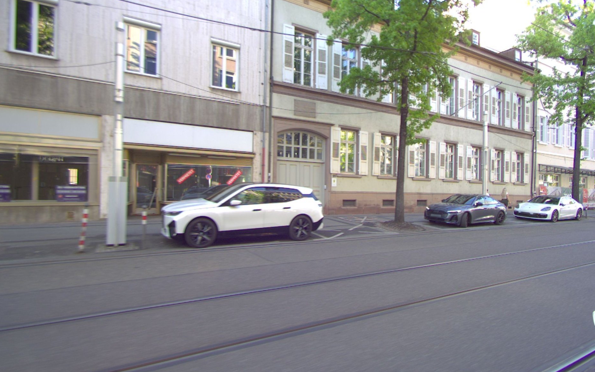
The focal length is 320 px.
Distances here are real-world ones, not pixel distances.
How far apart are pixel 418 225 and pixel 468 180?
11.4 metres

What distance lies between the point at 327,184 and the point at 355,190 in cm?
184

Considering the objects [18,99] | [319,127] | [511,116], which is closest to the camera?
[18,99]

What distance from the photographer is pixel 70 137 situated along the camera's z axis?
11310 millimetres

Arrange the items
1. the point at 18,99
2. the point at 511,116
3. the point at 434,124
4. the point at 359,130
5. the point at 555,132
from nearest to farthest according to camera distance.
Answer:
the point at 18,99 → the point at 359,130 → the point at 434,124 → the point at 511,116 → the point at 555,132

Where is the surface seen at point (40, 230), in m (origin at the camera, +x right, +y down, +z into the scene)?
(-7.56, 1.27, 9.40)

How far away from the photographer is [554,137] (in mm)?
28934

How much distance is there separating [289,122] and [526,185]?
22.6 m

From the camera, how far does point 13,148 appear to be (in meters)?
10.6

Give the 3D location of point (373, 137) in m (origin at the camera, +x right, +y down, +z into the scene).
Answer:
(4.33, -2.65, 17.93)

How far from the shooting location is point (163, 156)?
1412 cm

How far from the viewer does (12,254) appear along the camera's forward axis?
278 inches

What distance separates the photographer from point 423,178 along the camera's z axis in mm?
20172

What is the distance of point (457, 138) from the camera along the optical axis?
2175 cm

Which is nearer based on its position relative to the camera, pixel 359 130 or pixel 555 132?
pixel 359 130

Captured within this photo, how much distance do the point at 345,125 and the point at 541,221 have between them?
11131 millimetres

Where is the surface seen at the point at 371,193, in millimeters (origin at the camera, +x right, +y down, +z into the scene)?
(4254, 417, 17936)

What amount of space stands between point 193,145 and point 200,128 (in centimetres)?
78

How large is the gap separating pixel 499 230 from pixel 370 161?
7485mm

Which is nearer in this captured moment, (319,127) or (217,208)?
(217,208)

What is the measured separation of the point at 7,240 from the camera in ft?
27.1

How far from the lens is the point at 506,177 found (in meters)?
24.8

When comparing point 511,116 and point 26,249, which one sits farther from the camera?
point 511,116
